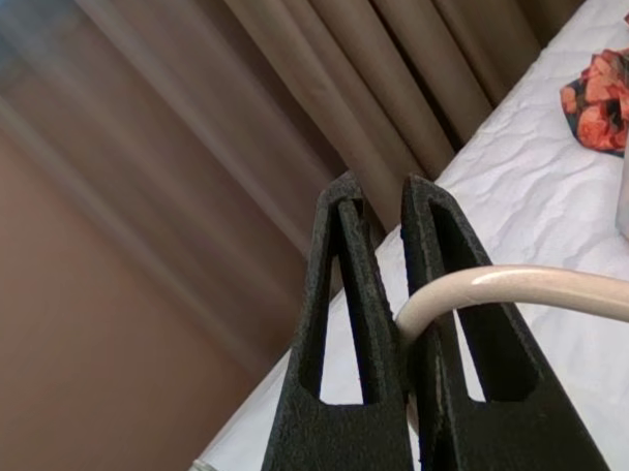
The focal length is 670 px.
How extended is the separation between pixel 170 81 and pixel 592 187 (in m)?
0.96

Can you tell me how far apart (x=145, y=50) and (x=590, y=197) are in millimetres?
988

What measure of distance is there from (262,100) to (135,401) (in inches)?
31.08

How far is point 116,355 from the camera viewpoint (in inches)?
61.36

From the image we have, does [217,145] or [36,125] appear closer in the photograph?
[36,125]

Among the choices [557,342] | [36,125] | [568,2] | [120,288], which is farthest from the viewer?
[568,2]

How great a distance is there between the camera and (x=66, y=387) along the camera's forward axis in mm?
1504

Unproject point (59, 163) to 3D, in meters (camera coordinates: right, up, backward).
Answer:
(-0.522, 0.147, -1.362)

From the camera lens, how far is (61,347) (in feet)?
4.87

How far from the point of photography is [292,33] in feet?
4.90

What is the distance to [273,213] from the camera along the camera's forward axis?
168.4 cm

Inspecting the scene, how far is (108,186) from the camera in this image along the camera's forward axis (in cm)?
147.7

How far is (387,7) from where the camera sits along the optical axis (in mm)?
1613

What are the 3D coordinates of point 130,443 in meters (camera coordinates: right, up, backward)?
(-0.443, -0.502, -1.610)

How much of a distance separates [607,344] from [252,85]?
44.28 inches

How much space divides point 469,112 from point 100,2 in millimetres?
941

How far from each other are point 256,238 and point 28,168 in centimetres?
56.3

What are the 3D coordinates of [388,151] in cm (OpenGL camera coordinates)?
(18.9, 21.7, -169.1)

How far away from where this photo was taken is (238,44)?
1.59m

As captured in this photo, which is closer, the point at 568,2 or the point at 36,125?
the point at 36,125

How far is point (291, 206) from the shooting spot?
1.73m

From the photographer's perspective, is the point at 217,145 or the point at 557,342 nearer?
the point at 557,342

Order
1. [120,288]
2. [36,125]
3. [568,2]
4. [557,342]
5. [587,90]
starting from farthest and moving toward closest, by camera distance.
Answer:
[568,2], [120,288], [36,125], [587,90], [557,342]
